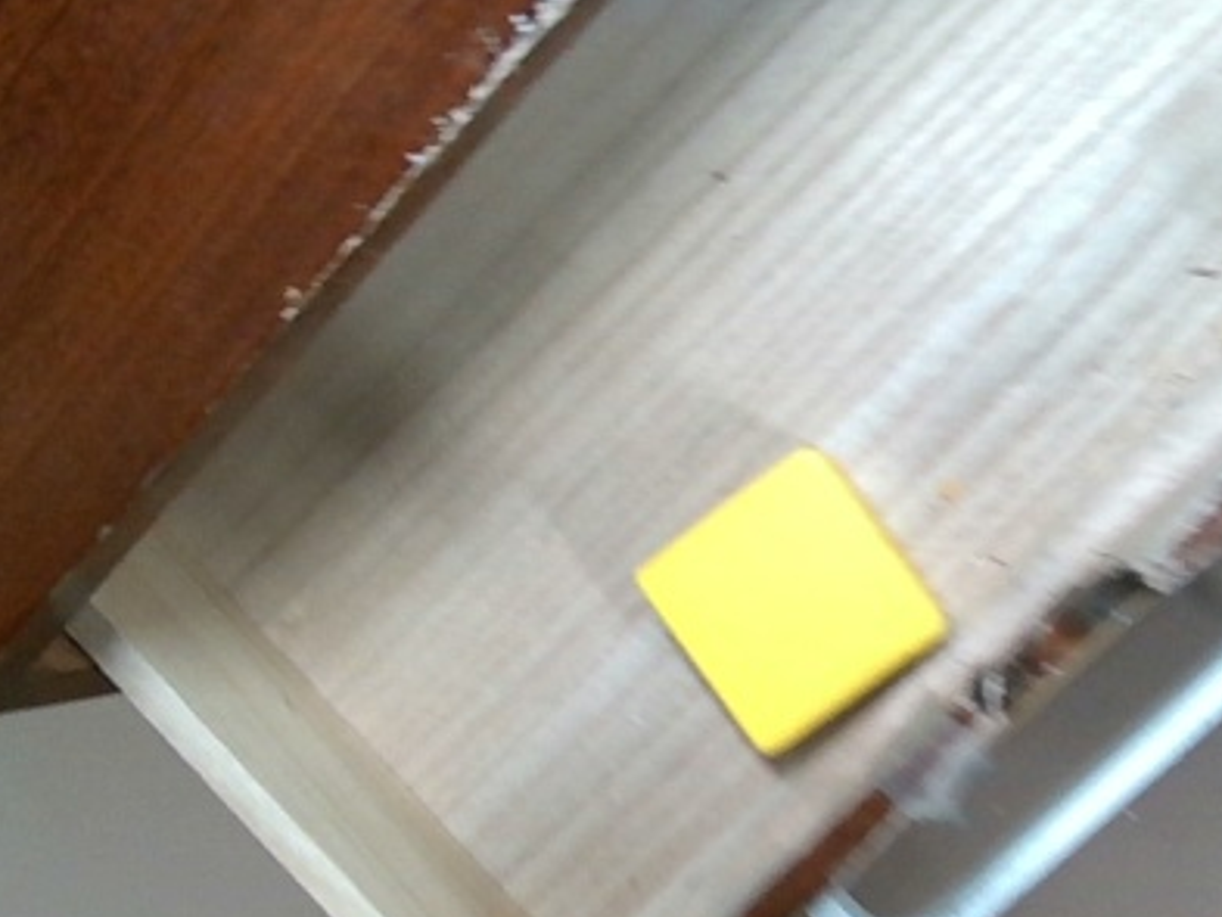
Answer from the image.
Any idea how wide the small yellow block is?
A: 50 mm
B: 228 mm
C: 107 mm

A

